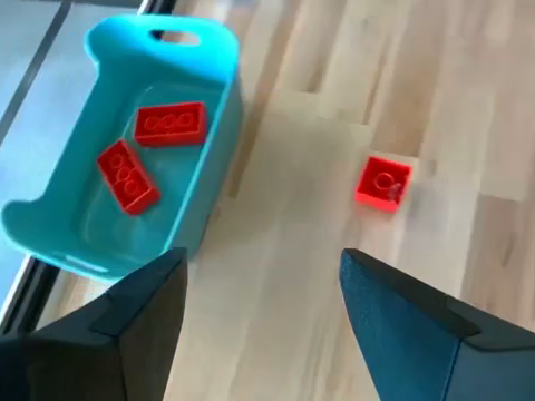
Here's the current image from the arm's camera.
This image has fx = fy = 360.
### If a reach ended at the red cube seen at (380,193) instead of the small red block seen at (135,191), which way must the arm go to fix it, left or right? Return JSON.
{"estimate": "left"}

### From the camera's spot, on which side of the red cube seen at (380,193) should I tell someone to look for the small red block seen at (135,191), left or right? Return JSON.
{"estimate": "left"}

